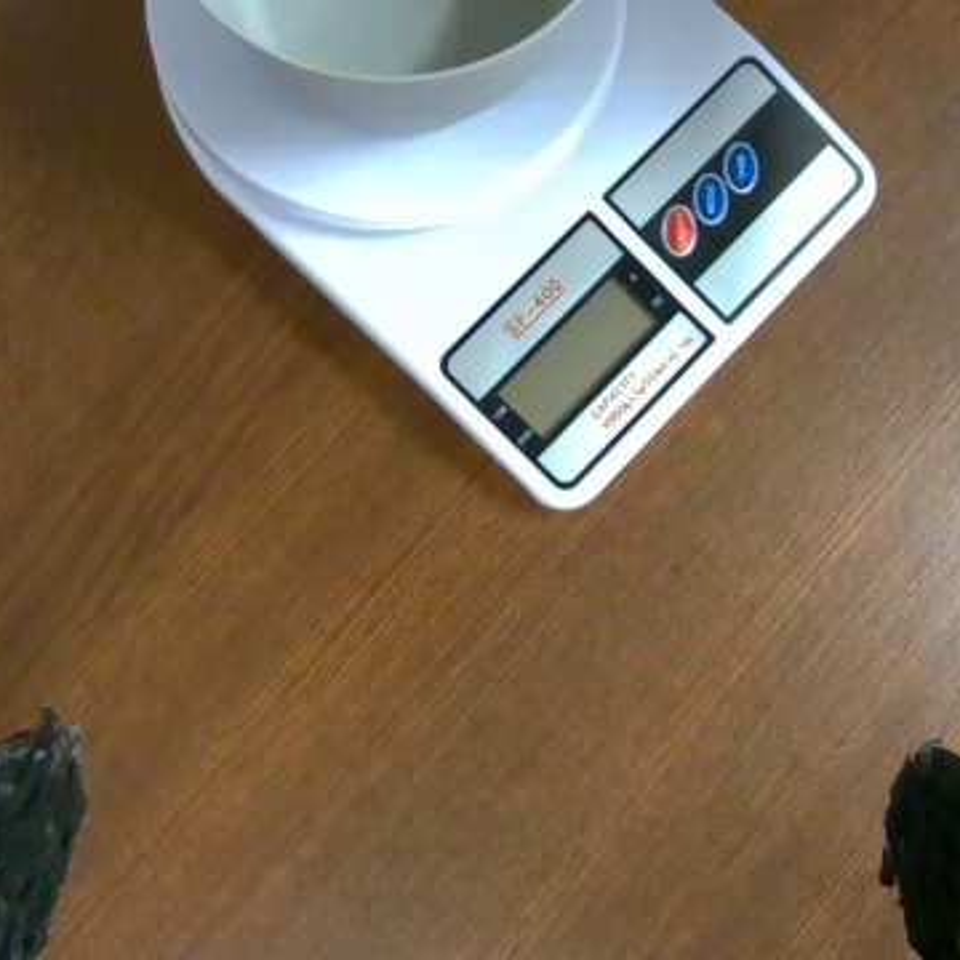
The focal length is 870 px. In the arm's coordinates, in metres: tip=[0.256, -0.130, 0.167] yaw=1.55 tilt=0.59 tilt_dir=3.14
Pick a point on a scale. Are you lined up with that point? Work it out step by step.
Scale: at (561, 244)
Going straight down, the gripper lands at: (503, 667)
Error right in the picture ≈ 0.016 m
Error up in the picture ≈ 0.128 m
Picture right, in the arm's axes = (cos(yaw), sin(yaw)) = (cos(1.55), sin(1.55)) = (0.021, 1.000)
Picture up, in the arm's axes = (-sin(yaw), cos(yaw)) = (-1.000, 0.021)
Move = error right × picture right + error up × picture up = 0.016 × (0.021, 1.000) + 0.128 × (-1.000, 0.021) = (-0.128, 0.019) m
Target = tip + move = (0.256, -0.130) + (-0.128, 0.019) = (0.128, -0.111) m
Distance to move = √((-0.128)² + 0.019²) = 0.129 m
Lined up (within 0.02 m)? 0.129 ≥ 0.02, so no
